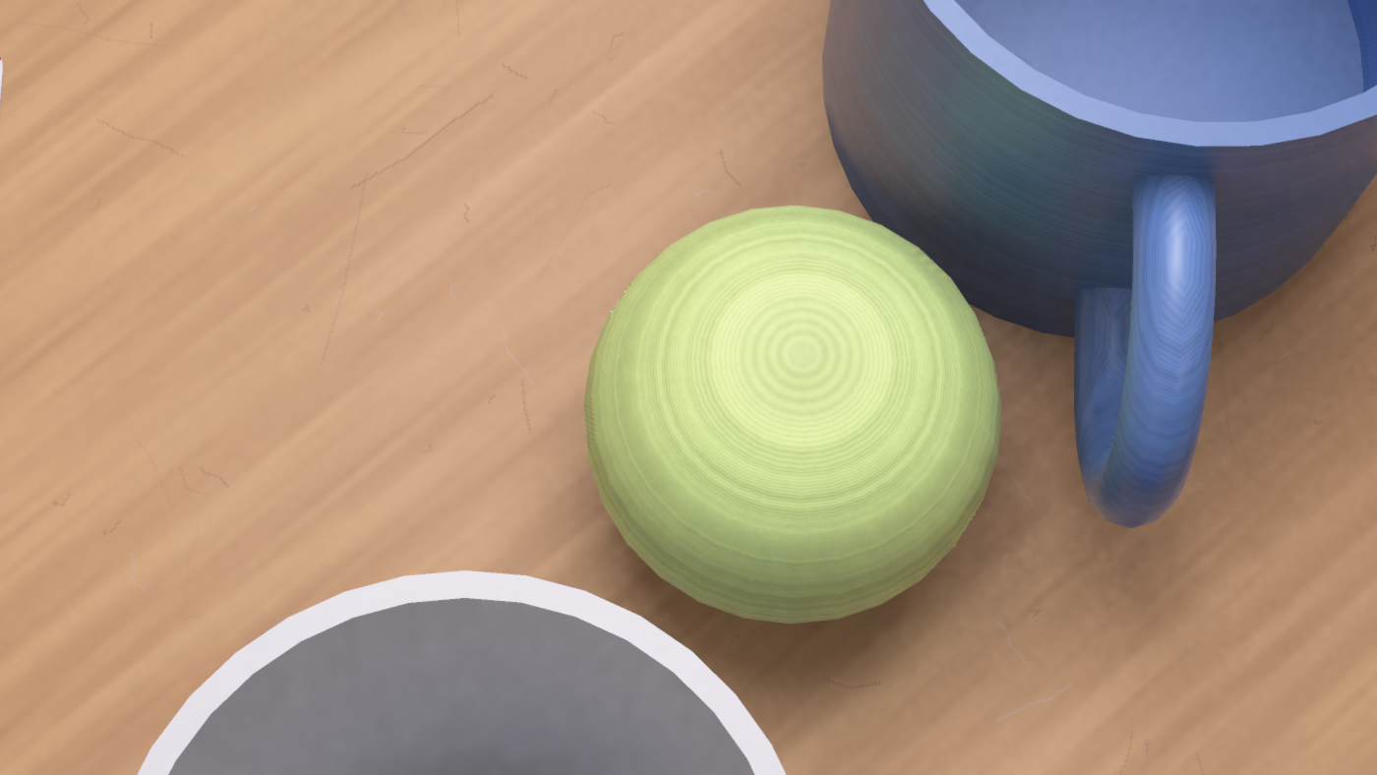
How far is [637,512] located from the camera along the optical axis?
0.316 metres

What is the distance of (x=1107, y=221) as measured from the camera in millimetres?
317

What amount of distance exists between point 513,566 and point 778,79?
0.083 m

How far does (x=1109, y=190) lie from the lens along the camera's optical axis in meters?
0.307

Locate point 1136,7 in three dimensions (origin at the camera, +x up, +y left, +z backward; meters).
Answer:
(0.056, -0.066, -0.373)

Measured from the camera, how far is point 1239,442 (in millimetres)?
359

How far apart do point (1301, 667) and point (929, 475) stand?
74 mm

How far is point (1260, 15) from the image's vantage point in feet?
1.223

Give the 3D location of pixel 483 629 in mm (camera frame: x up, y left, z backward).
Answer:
(-27, 23, -281)

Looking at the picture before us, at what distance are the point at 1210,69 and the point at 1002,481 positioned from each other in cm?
7.0

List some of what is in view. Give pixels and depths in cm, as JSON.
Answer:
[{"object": "ball", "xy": [792, 414], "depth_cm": 30.3}]

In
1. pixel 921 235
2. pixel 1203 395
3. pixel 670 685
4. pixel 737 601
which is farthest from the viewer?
pixel 921 235

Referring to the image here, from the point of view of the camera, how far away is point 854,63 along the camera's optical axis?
0.338m

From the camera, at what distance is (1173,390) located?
295 mm

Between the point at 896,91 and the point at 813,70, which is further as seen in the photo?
the point at 813,70

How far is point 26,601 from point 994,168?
147mm

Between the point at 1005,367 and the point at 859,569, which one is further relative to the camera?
the point at 1005,367

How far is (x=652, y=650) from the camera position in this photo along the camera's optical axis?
271 mm
